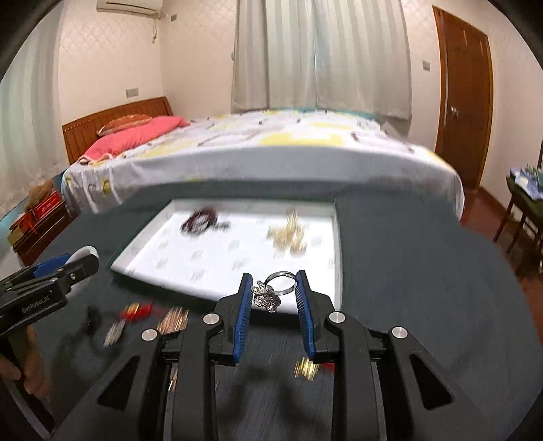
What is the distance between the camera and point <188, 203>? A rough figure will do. 16 inches.
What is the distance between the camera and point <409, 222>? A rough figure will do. 14 inches.
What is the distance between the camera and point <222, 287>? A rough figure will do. 10 inches.
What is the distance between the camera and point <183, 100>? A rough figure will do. 71 inches.
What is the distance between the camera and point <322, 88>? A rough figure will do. 58 inches.
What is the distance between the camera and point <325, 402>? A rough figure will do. 5 inches.
